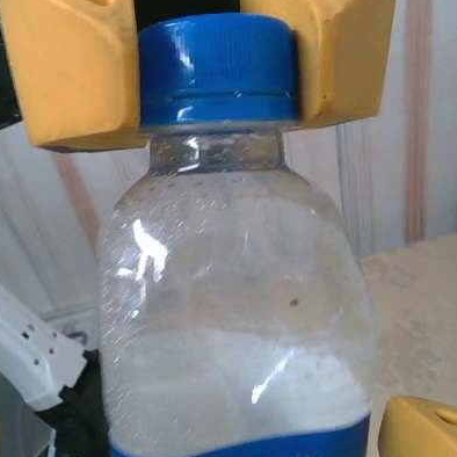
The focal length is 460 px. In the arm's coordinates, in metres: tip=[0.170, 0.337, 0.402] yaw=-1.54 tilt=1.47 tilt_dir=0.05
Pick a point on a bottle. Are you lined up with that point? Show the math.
Bottle: at (239, 333)
Going straight down, the gripper lands at: (187, 417)
Error right in the picture ≈ 0.014 m
Error up in the picture ≈ -0.002 m
Picture right, in the arm's axes = (cos(yaw), sin(yaw)) = (cos(-1.54), sin(-1.54)) = (0.031, -1.000)
Picture up, in the arm's axes = (-sin(yaw), cos(yaw)) = (1.000, 0.031)
Move = error right × picture right + error up × picture up = 0.014 × (0.031, -1.000) + (-0.002) × (1.000, 0.031) = (-0.002, -0.014) m
Target = tip + move = (0.170, 0.337) + (-0.002, -0.014) = (0.168, 0.323) m
Length of the move = √((-0.002)² + (-0.014)²) = 0.014 m
Lined up (within 0.02 m)? 0.014 < 0.02, so yes
